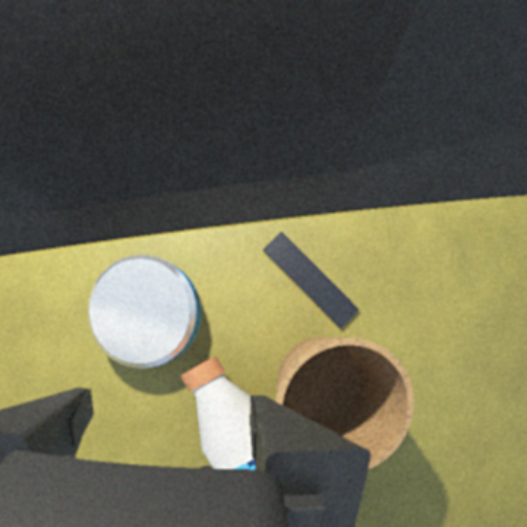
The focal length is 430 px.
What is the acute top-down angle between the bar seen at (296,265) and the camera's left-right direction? 45°.
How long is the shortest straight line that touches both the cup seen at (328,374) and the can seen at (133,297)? 3 inches.
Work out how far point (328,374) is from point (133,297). 6 inches.
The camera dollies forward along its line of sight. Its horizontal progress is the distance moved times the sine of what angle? 8°.
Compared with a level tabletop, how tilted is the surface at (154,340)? 0°.
